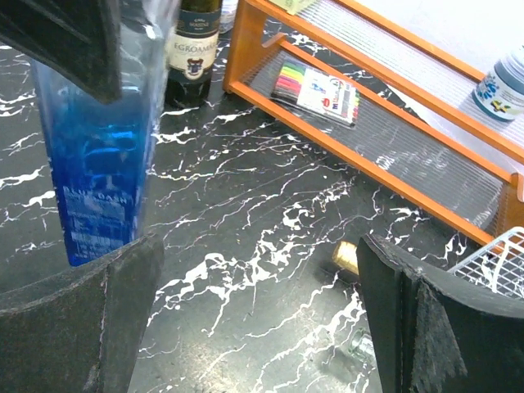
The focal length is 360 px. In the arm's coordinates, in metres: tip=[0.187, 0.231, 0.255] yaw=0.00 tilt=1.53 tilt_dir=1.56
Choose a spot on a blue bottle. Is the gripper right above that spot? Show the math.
Blue bottle: at (99, 143)
Going straight down, the gripper lands at: (206, 369)
Error right in the picture ≈ -0.092 m
Error up in the picture ≈ 0.081 m
Picture right, in the arm's axes = (cos(yaw), sin(yaw)) = (cos(0.00), sin(0.00)) = (1.000, 0.000)
Picture up, in the arm's axes = (-sin(yaw), cos(yaw)) = (0.000, 1.000)
Move = error right × picture right + error up × picture up = -0.092 × (1.000, 0.000) + 0.081 × (0.000, 1.000) = (-0.092, 0.081) m
New position = tip + move = (0.187, 0.231) + (-0.092, 0.081) = (0.095, 0.312) m
Distance to move = √((-0.092)² + 0.081²) = 0.123 m
Lined up (within 0.02 m)? 0.123 ≥ 0.02, so no
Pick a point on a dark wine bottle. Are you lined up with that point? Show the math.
Dark wine bottle: at (193, 48)
Going straight down, the gripper lands at: (206, 369)
Error right in the picture ≈ -0.065 m
Error up in the picture ≈ 0.338 m
Picture right, in the arm's axes = (cos(yaw), sin(yaw)) = (cos(0.00), sin(0.00)) = (1.000, 0.000)
Picture up, in the arm's axes = (-sin(yaw), cos(yaw)) = (0.000, 1.000)
Move = error right × picture right + error up × picture up = -0.065 × (1.000, 0.000) + 0.338 × (0.000, 1.000) = (-0.065, 0.338) m
New position = tip + move = (0.187, 0.231) + (-0.065, 0.338) = (0.122, 0.569) m
Distance to move = √((-0.065)² + 0.338²) = 0.344 m
Lined up (within 0.02 m)? 0.344 ≥ 0.02, so no
